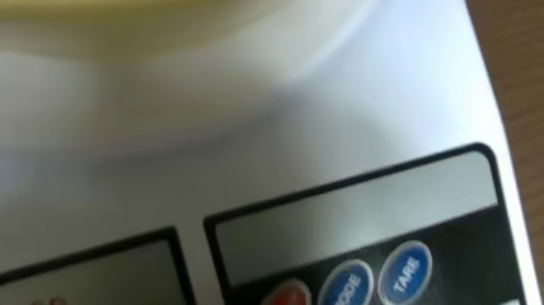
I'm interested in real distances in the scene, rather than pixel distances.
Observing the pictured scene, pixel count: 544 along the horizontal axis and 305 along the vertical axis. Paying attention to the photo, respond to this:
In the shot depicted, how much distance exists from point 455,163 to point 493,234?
0.76 inches

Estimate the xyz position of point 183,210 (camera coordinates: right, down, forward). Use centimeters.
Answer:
(-1.7, 1.2, 9.8)

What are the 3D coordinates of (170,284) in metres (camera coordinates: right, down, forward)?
(-0.020, 0.026, 0.097)

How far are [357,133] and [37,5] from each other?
2.58 inches

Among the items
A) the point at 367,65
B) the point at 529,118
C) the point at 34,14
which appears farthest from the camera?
the point at 529,118

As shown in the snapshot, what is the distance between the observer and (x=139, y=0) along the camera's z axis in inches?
3.73

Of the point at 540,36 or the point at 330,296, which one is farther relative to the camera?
the point at 540,36

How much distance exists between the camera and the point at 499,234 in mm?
111

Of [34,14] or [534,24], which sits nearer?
[34,14]

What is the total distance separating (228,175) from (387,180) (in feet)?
0.114

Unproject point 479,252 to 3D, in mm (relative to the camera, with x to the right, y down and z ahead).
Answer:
(48, 23, 110)

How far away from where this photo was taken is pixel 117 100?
0.097 m

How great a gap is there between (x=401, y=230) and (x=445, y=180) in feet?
0.051

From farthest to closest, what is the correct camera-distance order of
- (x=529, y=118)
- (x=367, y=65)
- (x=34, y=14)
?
1. (x=529, y=118)
2. (x=367, y=65)
3. (x=34, y=14)

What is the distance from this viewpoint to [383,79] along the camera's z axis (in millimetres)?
109

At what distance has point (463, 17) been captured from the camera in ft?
0.380

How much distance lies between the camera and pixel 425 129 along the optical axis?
11.0cm

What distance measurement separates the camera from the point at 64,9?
89 mm

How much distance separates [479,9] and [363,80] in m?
0.059

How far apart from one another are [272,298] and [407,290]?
0.100ft

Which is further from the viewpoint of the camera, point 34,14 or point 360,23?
point 360,23

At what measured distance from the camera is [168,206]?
98 mm

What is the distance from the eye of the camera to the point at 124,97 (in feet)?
0.320
